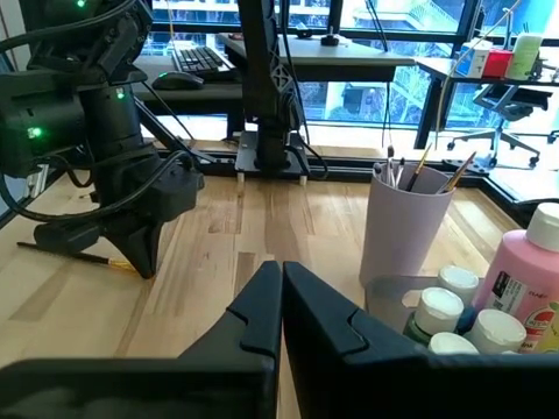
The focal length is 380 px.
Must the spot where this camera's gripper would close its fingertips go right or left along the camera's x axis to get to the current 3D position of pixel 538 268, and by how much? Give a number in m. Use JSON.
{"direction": "right", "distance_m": 0.156}

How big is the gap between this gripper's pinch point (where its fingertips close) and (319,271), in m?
0.342

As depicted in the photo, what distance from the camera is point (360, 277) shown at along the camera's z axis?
1.424ft

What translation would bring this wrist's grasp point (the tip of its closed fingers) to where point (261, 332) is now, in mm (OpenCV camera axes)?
(-5, 2, -46)

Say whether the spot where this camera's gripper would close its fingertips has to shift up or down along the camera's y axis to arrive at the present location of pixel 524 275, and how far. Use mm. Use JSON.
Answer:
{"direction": "down", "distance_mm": 23}

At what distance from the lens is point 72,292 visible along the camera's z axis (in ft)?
1.240

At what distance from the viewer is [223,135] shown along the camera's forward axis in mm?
827

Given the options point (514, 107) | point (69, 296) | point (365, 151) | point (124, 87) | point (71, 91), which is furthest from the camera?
point (514, 107)

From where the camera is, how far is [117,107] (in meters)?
0.327

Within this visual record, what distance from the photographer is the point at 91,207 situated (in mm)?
528

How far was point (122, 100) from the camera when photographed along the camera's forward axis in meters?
0.331

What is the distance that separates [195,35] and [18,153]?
337.1cm

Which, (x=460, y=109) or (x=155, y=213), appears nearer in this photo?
(x=155, y=213)

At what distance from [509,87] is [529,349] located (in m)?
3.236

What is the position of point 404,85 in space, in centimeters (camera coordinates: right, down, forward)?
(104.5, -104.5, 327.5)

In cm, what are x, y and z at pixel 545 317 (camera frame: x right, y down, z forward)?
(16.8, 6.9, 25.3)

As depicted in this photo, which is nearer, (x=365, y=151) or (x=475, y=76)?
(x=365, y=151)

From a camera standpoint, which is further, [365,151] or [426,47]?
[426,47]

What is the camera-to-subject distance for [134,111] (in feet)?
1.140

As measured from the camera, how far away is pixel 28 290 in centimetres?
37.5

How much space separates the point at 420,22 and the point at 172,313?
12.086ft

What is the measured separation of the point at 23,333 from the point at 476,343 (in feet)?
1.209

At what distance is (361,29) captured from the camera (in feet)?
10.654

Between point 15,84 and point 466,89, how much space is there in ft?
11.979

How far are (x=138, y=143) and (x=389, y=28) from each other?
3.553 m

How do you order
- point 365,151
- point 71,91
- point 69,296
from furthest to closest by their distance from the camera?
point 365,151, point 69,296, point 71,91

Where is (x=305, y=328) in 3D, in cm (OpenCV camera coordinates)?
(0.5, 2.4, 7.6)
